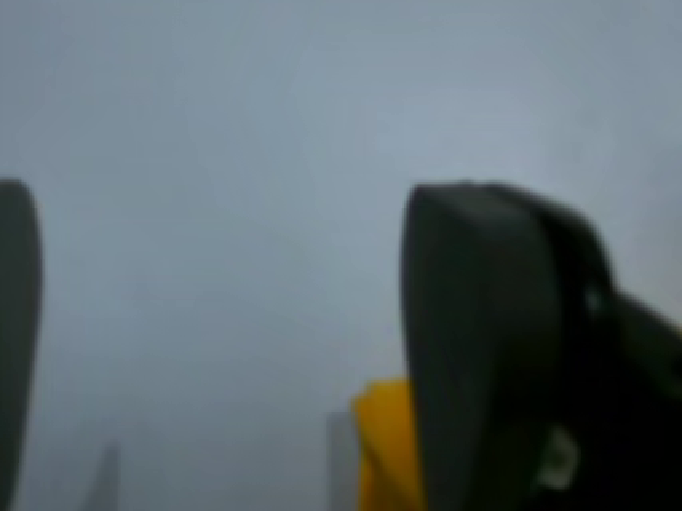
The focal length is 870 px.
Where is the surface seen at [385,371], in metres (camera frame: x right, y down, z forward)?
(0.010, 0.028, 0.211)

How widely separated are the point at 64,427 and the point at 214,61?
0.116 metres

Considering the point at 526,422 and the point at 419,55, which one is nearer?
the point at 526,422

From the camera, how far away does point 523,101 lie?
213 mm

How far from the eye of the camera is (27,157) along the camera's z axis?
27.4cm

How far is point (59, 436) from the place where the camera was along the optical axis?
246mm

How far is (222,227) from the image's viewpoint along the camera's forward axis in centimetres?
23.9

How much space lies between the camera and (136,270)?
9.75 inches

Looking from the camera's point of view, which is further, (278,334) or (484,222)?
(278,334)

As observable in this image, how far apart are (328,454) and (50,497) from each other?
0.089 meters

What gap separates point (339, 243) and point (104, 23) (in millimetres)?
114

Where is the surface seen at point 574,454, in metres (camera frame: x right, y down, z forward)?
(0.023, 0.020, 0.090)

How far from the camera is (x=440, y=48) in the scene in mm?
225

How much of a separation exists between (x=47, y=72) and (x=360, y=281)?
136 mm

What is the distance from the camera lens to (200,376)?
232 mm

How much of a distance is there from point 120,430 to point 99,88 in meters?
0.107

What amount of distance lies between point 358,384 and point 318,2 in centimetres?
10.6

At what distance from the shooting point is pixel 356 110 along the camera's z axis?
9.06 inches

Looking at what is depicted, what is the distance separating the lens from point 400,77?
8.97 inches

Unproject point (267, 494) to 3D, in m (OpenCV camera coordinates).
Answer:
(-0.019, 0.060, 0.217)
